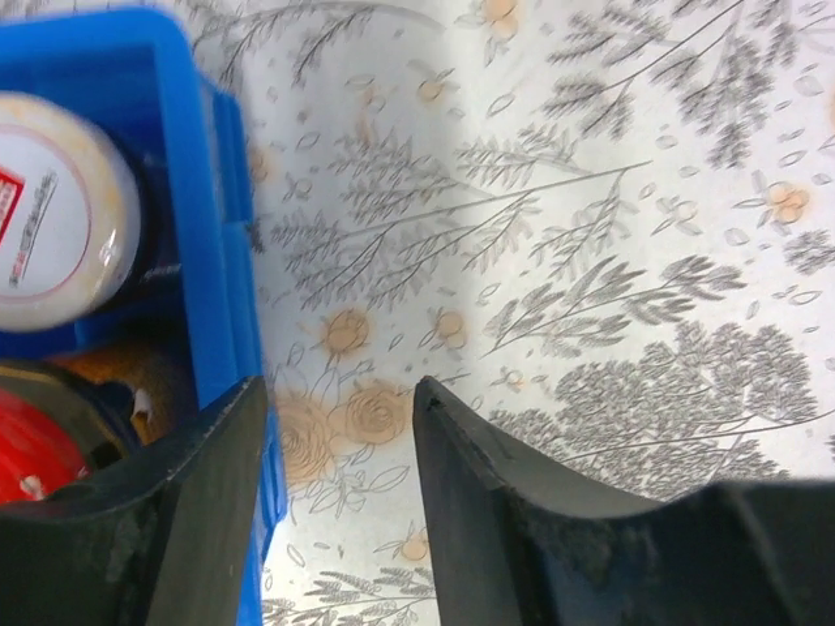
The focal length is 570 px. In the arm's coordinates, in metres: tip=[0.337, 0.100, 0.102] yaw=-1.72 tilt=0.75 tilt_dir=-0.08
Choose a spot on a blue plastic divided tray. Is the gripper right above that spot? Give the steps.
Blue plastic divided tray: pixel (102, 61)
Going straight down, the gripper lands at: (355, 332)
Offset right in the picture ≈ -0.069 m
Offset up in the picture ≈ 0.091 m
Picture right, in the arm's axes = (cos(yaw), sin(yaw)) = (cos(-1.72), sin(-1.72)) = (-0.149, -0.989)
Picture up, in the arm's axes = (-sin(yaw), cos(yaw)) = (0.989, -0.149)
Move = offset right · picture right + offset up · picture up = -0.069 · (-0.149, -0.989) + 0.091 · (0.989, -0.149) = (0.100, 0.055) m
Goal = tip + move = (0.337, 0.100) + (0.100, 0.055) = (0.437, 0.155) m
Length of the move = √(0.100² + 0.055²) = 0.114 m
Lined up (within 0.02 m)? 0.114 ≥ 0.02, so no
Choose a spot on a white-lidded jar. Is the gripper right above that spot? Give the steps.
White-lidded jar: pixel (18, 188)
Going straight down, the gripper lands at: (355, 332)
Offset right in the picture ≈ -0.082 m
Offset up in the picture ≈ 0.052 m
Picture right, in the arm's axes = (cos(yaw), sin(yaw)) = (cos(-1.72), sin(-1.72)) = (-0.149, -0.989)
Picture up, in the arm's axes = (-sin(yaw), cos(yaw)) = (0.989, -0.149)
Move = offset right · picture right + offset up · picture up = -0.082 · (-0.149, -0.989) + 0.052 · (0.989, -0.149) = (0.064, 0.073) m
Goal = tip + move = (0.337, 0.100) + (0.064, 0.073) = (0.401, 0.173) m
Length of the move = √(0.064² + 0.073²) = 0.097 m
Lined up (within 0.02 m)? 0.097 ≥ 0.02, so no
